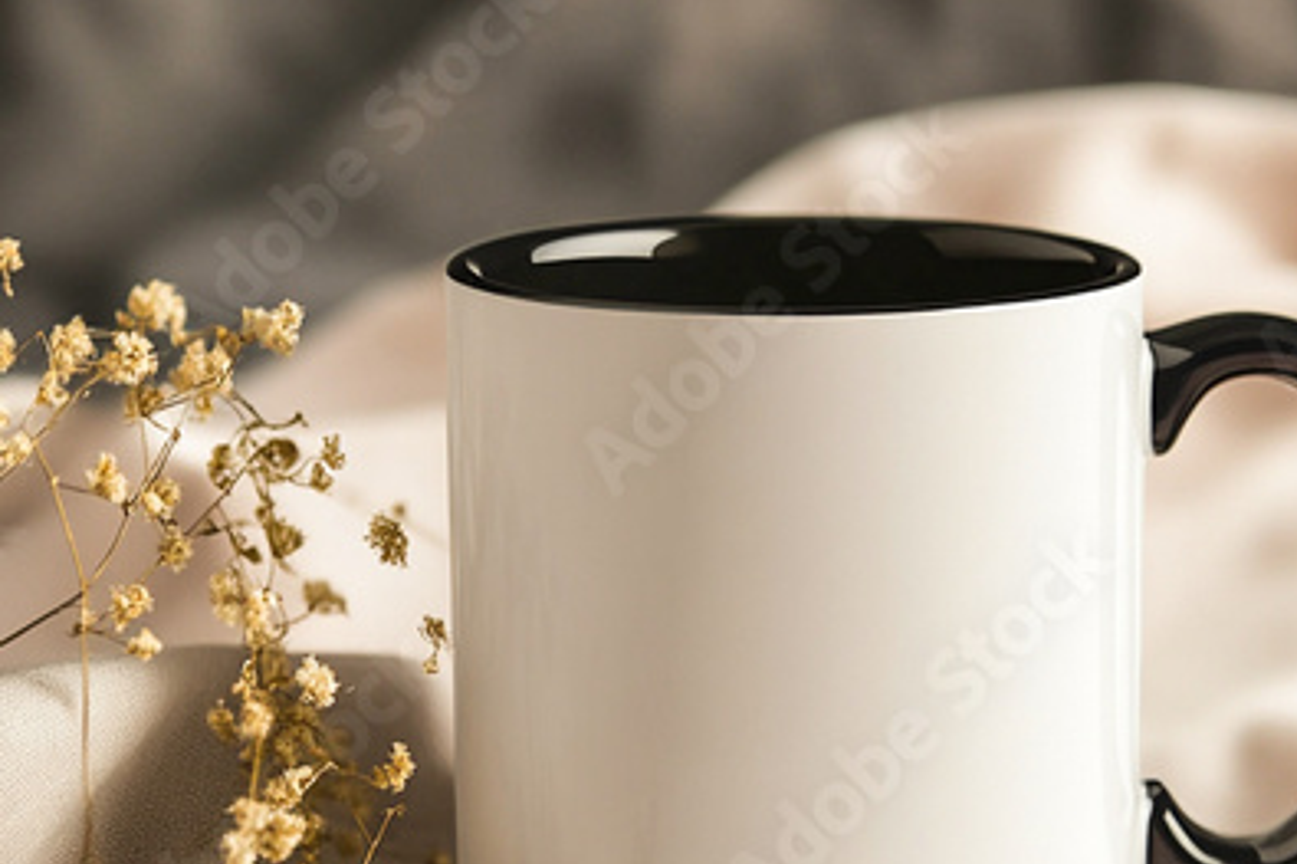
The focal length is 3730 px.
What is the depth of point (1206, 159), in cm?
61.3
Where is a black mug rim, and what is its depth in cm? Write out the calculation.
Pixel: (776, 267)
Edges: (448, 267), (1137, 267)
Size in the image = 1137 − 448 = 689 px
Real size ≈ 8.5 cm
Depth = focal length × real size / size in the image = 3730 × 8.5 / 689 = 46.0 cm
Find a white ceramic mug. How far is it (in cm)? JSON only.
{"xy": [845, 642], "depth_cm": 41.3}
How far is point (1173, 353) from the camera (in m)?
0.44
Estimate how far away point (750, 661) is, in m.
0.41
